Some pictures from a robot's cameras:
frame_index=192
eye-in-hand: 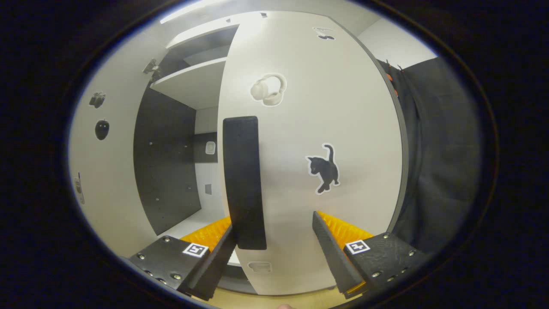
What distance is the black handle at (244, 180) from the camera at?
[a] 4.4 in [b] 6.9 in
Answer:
a
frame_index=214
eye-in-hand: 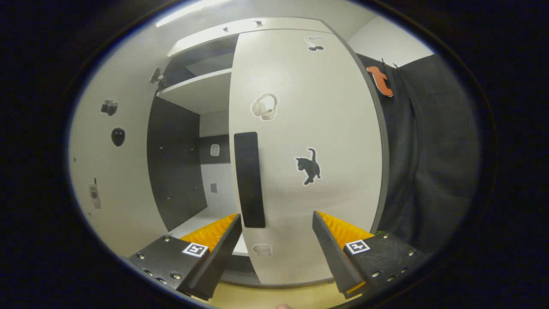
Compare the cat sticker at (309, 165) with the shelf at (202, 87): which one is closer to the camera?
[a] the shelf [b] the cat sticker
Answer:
b
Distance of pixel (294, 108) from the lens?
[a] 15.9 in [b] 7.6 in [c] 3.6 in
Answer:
b
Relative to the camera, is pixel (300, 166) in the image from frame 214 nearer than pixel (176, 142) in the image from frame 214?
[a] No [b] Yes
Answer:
b
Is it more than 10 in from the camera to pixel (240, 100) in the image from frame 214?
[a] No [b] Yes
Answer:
a
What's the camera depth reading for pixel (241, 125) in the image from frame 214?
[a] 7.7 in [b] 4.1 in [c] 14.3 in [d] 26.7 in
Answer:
a
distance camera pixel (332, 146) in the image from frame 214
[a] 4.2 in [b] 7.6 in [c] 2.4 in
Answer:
b
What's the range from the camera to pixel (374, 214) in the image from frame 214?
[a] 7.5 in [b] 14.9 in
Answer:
a
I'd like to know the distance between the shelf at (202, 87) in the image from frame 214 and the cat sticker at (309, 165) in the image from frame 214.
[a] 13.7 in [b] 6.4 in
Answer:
a
